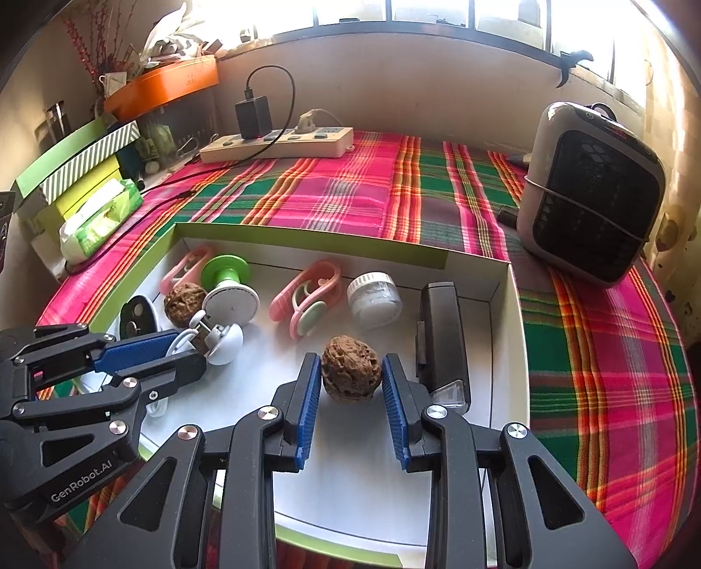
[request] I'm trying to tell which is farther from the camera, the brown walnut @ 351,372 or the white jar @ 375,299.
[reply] white jar
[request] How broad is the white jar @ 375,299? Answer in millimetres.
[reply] 26
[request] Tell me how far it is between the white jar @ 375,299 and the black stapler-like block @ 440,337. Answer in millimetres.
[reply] 37
